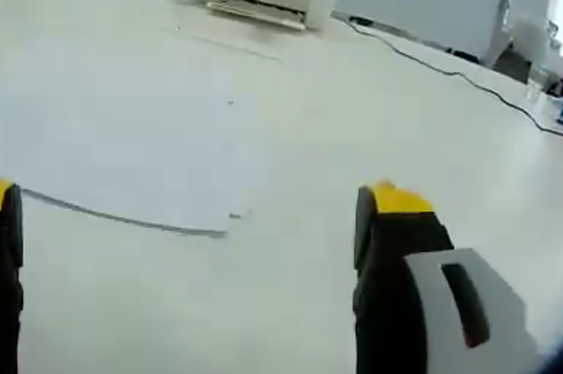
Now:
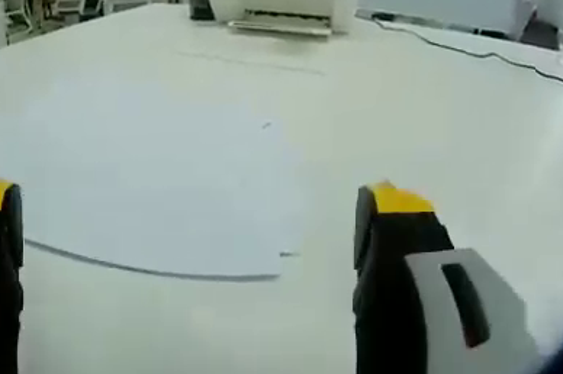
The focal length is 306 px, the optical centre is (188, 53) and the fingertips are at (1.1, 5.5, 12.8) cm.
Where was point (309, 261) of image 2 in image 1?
[259, 226]
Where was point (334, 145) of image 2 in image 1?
[294, 130]
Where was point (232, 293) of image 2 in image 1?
[185, 245]
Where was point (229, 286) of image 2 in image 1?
[182, 239]
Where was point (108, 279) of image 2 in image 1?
[75, 222]
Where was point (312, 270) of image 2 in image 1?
[261, 234]
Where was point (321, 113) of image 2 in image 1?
[285, 100]
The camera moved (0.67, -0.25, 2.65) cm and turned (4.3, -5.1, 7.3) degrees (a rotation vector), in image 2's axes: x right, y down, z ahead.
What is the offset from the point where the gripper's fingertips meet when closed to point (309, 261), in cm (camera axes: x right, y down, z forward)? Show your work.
Match in image 1: (259, 226)
Lens distortion: too large to triangulate
Estimated depth ≈ 15.4 cm
Right of the camera ≈ 7.9 cm
Down from the camera ≈ 13.6 cm
Offset = (right, down, depth) - fingertips = (7.9, 13.6, 15.4) - (1.1, 5.5, 12.8) = (6.8, 8.1, 2.6) cm
Is that point where the fingertips would close? no
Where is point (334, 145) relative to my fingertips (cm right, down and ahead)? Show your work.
Match in image 1: (294, 130)
Lens distortion: too large to triangulate
Estimated depth ≈ 28.0 cm
Right of the camera ≈ 15.1 cm
Down from the camera ≈ 9.5 cm
Offset = (right, down, depth) - fingertips = (15.1, 9.5, 28.0) - (1.1, 5.5, 12.8) = (14.0, 4.0, 15.2) cm
Is that point where the fingertips would close? no
